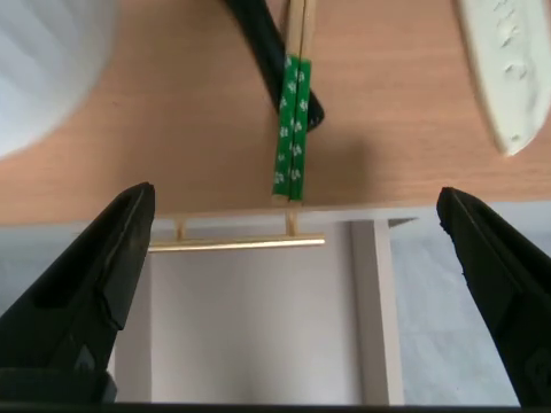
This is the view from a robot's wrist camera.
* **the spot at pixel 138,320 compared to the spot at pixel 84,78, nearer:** the spot at pixel 84,78
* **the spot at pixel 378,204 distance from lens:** 8 inches
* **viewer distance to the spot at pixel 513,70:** 8 inches
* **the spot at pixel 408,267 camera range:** 38 inches
